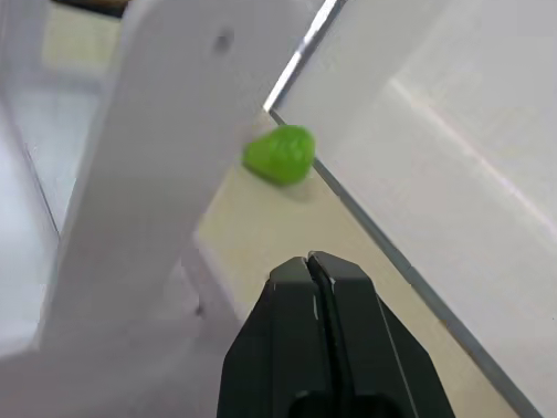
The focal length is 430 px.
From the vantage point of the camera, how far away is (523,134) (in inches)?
21.54

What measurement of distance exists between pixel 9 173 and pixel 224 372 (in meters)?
0.170

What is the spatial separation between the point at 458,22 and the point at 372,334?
643 millimetres

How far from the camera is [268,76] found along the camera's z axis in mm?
96

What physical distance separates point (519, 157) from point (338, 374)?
22.64 inches

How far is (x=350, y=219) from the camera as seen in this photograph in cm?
65.0

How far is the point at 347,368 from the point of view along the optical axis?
6.1 centimetres

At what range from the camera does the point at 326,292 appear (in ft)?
0.244

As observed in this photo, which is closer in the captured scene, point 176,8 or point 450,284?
point 176,8

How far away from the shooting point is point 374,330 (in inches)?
2.62

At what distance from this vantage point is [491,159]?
22.37 inches

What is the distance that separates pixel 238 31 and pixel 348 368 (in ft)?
0.205

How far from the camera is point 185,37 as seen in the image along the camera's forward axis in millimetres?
77

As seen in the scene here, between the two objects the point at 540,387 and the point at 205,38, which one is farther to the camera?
the point at 540,387

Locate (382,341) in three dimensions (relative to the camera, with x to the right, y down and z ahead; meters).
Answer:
(0.016, 0.020, 0.065)

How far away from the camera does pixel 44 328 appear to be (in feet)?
0.416

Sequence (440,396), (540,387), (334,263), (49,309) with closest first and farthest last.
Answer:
(440,396)
(334,263)
(49,309)
(540,387)

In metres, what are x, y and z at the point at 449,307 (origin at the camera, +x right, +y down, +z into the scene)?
(0.231, 0.134, 0.584)

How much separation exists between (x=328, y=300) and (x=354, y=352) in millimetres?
12

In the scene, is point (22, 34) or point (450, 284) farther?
point (450, 284)

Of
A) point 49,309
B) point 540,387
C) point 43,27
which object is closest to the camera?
point 49,309

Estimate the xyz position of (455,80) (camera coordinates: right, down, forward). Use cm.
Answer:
(24.2, -17.5, 60.1)
